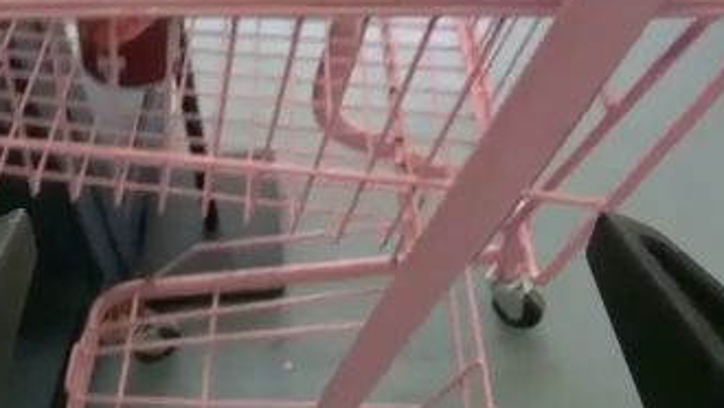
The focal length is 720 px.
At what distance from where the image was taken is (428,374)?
3.061 ft

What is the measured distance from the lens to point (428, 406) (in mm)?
891

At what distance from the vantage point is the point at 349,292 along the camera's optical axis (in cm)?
99.9

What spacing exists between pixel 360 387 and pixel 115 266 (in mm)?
554

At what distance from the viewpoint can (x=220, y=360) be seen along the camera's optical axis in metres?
0.932

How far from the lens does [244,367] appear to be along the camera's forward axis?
928 mm

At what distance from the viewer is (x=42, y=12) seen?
285mm

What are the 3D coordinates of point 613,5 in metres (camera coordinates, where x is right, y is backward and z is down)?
(0.083, -0.266, -0.067)

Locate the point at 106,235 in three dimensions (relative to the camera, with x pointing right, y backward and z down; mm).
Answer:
(-328, -886, 40)

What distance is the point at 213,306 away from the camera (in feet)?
3.001

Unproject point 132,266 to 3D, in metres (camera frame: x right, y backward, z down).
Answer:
(-0.321, -0.970, 0.087)

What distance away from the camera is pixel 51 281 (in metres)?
0.868

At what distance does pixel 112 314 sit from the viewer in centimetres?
91.9
